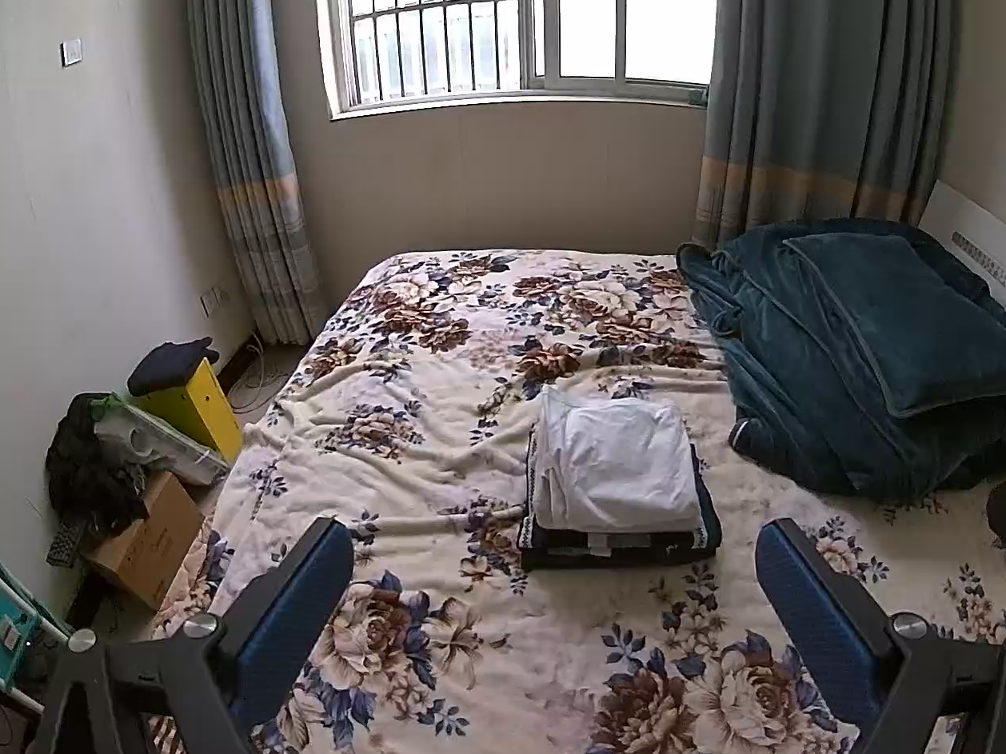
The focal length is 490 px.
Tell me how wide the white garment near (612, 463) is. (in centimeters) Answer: 22.7 centimeters
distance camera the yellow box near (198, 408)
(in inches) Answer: 49.4 inches
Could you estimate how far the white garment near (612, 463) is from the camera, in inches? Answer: 26.6 inches
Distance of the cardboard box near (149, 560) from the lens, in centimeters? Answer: 97.8 centimeters
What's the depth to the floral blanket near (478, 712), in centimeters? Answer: 51.9 centimeters
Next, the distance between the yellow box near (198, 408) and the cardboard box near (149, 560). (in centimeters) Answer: 51.1 centimeters
